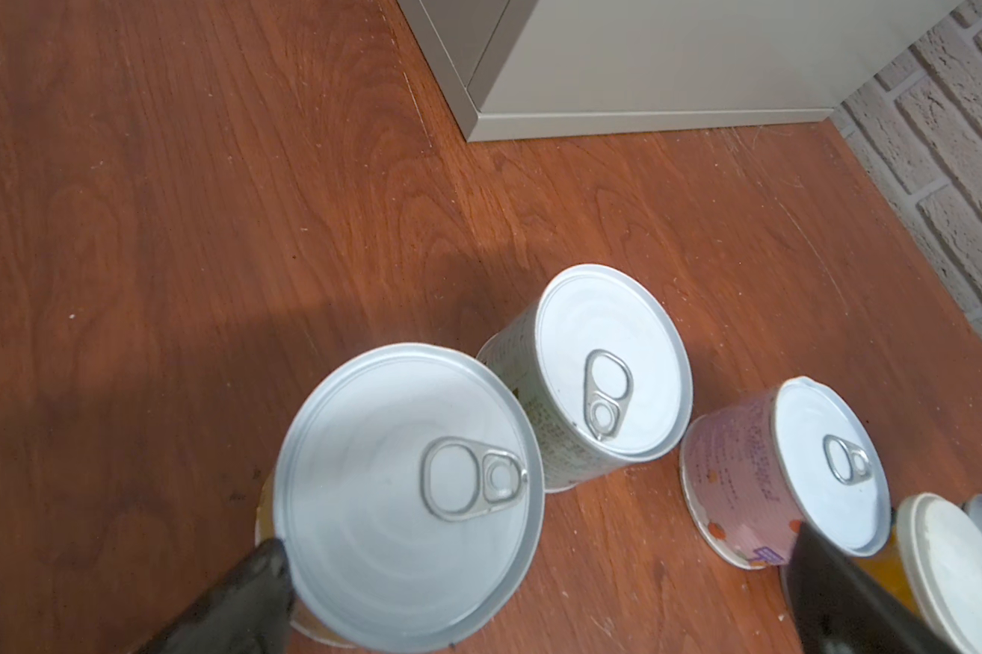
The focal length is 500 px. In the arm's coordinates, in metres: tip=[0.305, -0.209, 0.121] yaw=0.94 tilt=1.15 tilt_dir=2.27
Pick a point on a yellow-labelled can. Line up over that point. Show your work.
Yellow-labelled can: at (408, 496)
Spot straight below the gripper: (445, 592)
Error right in the image ≈ -0.013 m
Error up in the image ≈ 0.021 m
Image right, in the arm's axes = (cos(yaw), sin(yaw)) = (cos(0.94), sin(0.94)) = (0.590, 0.808)
Image up, in the arm's axes = (-sin(yaw), cos(yaw)) = (-0.808, 0.590)
Move = error right × image right + error up × image up = -0.013 × (0.590, 0.808) + 0.021 × (-0.808, 0.590) = (-0.025, 0.002) m
New position = tip + move = (0.305, -0.209) + (-0.025, 0.002) = (0.280, -0.207) m
Length of the move = √((-0.025)² + 0.002²) = 0.025 m
Lined up before moving (within 0.02 m)? 0.025 ≥ 0.02, so no
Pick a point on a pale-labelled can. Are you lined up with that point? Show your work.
Pale-labelled can: at (606, 370)
Spot straight below the gripper: (445, 592)
Error right in the image ≈ 0.057 m
Error up in the image ≈ 0.070 m
Image right, in the arm's axes = (cos(yaw), sin(yaw)) = (cos(0.94), sin(0.94)) = (0.590, 0.808)
Image up, in the arm's axes = (-sin(yaw), cos(yaw)) = (-0.808, 0.590)
Move = error right × image right + error up × image up = 0.057 × (0.590, 0.808) + 0.070 × (-0.808, 0.590) = (-0.023, 0.087) m
New position = tip + move = (0.305, -0.209) + (-0.023, 0.087) = (0.282, -0.122) m
Length of the move = √((-0.023)² + 0.087²) = 0.090 m
Lined up (within 0.02 m)? 0.090 ≥ 0.02, so no
